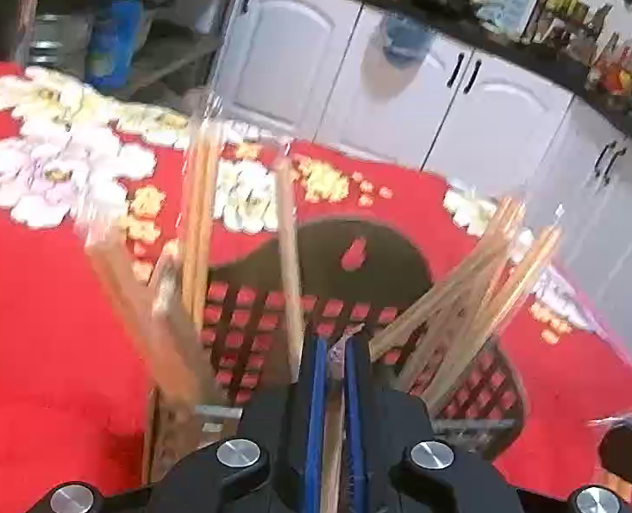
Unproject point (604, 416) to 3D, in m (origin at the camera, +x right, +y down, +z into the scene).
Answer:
(0.257, 0.147, 0.413)

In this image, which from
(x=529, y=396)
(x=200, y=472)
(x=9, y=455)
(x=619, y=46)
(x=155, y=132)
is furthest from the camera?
(x=619, y=46)

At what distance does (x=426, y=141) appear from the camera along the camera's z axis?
1848 mm

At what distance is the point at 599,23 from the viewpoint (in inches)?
75.71

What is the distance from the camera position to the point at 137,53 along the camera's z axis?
1290 mm

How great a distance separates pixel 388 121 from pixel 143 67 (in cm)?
91.7

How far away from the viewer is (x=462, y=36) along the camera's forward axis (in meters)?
1.629

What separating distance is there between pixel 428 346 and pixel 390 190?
0.388 metres

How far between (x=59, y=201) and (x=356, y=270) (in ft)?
0.969

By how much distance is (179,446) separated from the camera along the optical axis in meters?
0.208

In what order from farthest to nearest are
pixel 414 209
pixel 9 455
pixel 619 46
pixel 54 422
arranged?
1. pixel 619 46
2. pixel 414 209
3. pixel 54 422
4. pixel 9 455

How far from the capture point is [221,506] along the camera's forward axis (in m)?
0.068

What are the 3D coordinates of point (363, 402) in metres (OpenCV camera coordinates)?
(0.008, 0.026, 0.093)

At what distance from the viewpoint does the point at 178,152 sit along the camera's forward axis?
0.533 meters

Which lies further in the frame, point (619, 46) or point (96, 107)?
point (619, 46)

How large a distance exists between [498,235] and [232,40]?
1684 millimetres

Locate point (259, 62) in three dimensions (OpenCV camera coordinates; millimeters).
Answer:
(-202, -673, 1764)

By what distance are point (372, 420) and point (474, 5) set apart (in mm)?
1909

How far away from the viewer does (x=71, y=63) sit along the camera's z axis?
79.1 centimetres

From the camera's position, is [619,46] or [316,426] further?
[619,46]

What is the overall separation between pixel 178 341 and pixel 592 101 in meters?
1.763

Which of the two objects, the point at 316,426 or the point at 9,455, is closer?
the point at 316,426

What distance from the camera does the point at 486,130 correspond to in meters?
1.791
